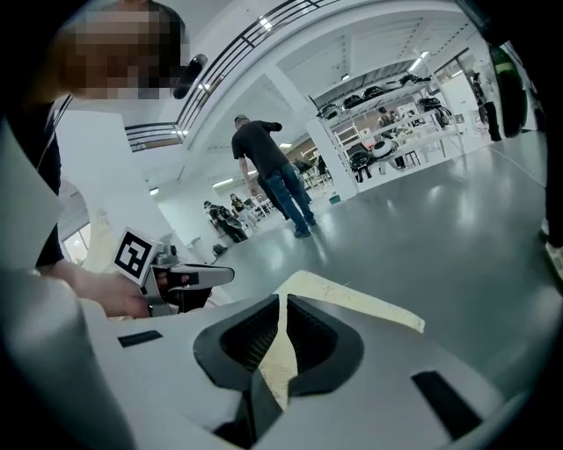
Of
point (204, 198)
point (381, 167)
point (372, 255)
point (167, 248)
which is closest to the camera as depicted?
point (167, 248)

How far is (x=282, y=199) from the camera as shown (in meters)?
1.486

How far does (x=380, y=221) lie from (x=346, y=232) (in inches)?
12.99

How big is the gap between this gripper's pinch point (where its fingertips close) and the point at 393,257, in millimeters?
885

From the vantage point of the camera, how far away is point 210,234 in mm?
3609

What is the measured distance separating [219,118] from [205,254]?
2906 millimetres

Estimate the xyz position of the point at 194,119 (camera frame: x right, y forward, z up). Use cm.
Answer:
(-200.2, 221.8, 248.5)

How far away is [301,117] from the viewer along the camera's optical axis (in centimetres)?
151.4

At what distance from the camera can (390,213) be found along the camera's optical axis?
1.018 meters

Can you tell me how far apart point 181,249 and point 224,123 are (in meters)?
2.601

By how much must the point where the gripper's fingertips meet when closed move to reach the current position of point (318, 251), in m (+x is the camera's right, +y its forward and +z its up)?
(0.341, 1.065, -0.173)

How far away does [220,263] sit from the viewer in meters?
2.595

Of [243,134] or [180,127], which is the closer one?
[243,134]

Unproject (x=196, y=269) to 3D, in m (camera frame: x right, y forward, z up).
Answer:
(-0.137, 0.187, -0.068)

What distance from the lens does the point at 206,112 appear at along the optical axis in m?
1.785

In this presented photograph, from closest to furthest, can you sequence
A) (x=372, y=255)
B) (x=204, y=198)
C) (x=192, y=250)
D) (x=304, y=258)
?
(x=372, y=255) → (x=304, y=258) → (x=192, y=250) → (x=204, y=198)

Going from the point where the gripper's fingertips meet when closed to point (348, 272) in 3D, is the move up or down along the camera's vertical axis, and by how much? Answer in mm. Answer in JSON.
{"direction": "down", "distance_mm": 238}

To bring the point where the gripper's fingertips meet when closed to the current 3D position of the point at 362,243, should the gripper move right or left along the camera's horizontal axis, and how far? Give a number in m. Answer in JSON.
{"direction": "right", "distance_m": 0.632}

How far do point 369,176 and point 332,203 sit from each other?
32.60 inches

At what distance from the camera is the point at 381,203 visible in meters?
1.235

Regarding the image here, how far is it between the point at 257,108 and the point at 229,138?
112.6cm

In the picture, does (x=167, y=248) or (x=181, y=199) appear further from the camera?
(x=181, y=199)

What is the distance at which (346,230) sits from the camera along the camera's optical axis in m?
1.219

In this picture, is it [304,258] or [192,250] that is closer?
[304,258]

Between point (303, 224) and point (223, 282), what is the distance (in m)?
1.442

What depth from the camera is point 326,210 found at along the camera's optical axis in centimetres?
199.3

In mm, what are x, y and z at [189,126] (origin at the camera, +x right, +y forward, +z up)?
(-2222, 2347, 2431)
